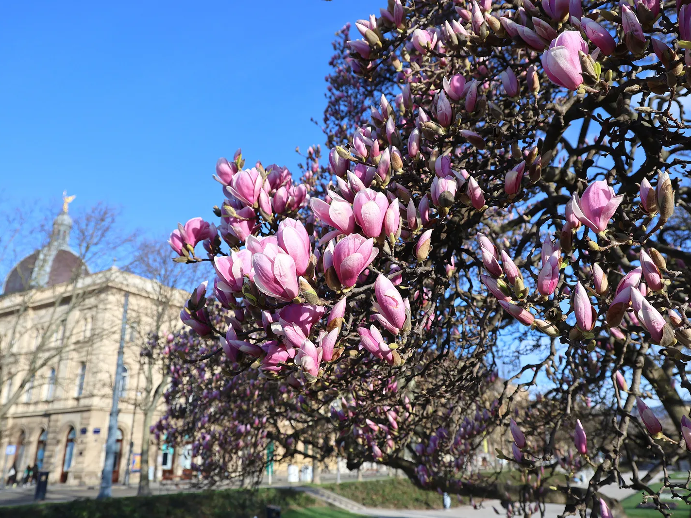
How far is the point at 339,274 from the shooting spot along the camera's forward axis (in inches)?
75.3

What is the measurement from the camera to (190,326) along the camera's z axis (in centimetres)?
264

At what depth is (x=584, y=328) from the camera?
1898mm

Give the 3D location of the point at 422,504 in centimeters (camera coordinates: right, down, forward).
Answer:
(381, 1217, 2493)

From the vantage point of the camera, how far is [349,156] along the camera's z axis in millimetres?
2727

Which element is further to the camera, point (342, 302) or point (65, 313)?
point (65, 313)

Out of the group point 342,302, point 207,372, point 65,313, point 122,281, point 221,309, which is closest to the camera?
point 342,302

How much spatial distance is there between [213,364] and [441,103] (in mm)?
7806

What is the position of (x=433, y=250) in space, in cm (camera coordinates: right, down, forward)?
(53, -5, 301)

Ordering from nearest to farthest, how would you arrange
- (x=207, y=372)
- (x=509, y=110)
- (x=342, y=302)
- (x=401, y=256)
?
(x=342, y=302), (x=401, y=256), (x=509, y=110), (x=207, y=372)

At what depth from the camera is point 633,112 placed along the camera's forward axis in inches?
132

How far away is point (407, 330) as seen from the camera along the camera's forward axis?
205 cm

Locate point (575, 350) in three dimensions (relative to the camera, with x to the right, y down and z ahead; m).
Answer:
(1.50, 0.60, 3.25)

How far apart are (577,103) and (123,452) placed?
34286 millimetres

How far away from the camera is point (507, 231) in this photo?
4.46 metres

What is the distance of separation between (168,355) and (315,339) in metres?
13.4

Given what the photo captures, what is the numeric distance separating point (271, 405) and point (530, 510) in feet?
17.3

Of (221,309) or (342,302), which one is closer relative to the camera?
(342,302)

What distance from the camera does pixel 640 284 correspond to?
2.03 meters

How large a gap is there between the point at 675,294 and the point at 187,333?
12152mm

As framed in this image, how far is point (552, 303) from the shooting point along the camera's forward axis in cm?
210

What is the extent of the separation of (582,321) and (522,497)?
2.54 metres

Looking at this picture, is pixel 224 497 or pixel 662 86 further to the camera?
pixel 224 497
